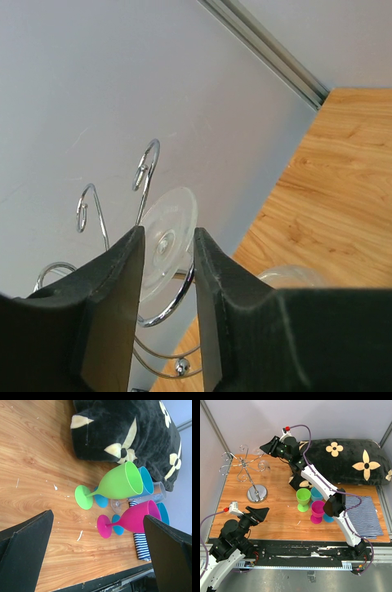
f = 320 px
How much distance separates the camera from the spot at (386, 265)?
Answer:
15.9 inches
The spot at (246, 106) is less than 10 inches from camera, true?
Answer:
no
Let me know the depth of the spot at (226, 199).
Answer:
25.3 inches
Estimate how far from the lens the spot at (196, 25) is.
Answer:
20.4 inches
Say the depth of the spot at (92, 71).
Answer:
18.5 inches
